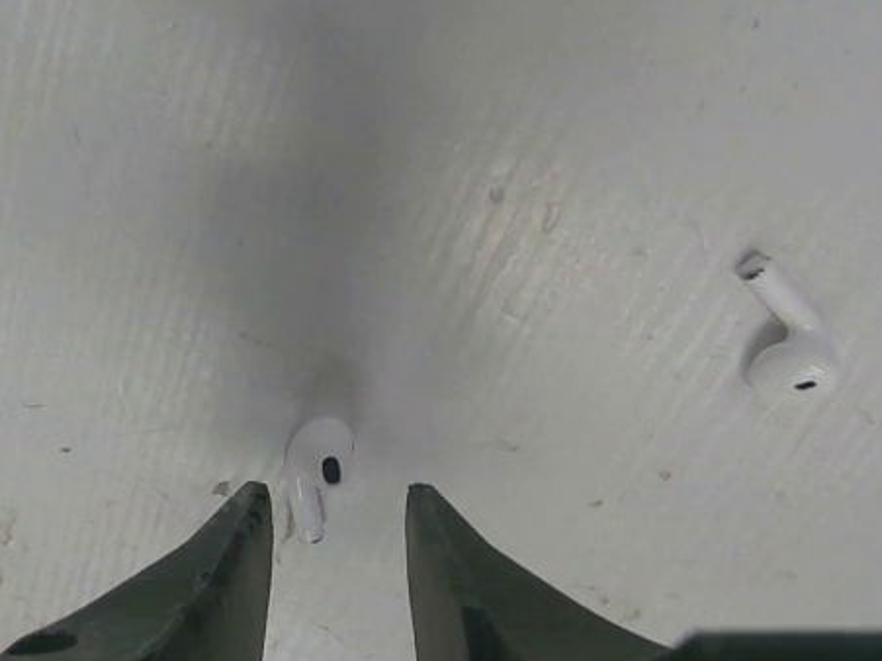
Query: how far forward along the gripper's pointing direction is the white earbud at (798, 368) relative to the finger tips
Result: 2 centimetres from the fingertips.
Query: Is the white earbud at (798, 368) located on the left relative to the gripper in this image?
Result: No
